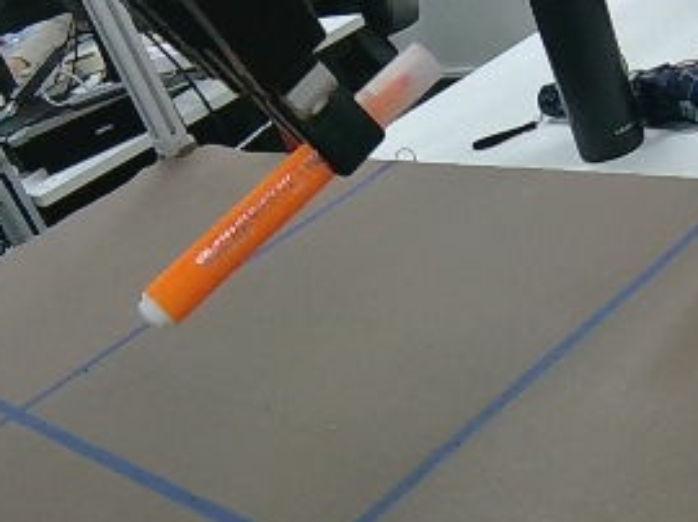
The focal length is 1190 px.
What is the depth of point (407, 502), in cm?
62.4
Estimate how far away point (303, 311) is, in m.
0.879
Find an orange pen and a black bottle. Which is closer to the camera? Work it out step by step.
Orange pen: pixel (409, 76), depth: about 38.7 cm
Black bottle: pixel (570, 11), depth: about 114.5 cm
Depths: 38.7 < 114.5
Closer to the camera: orange pen
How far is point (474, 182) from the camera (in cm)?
98.6
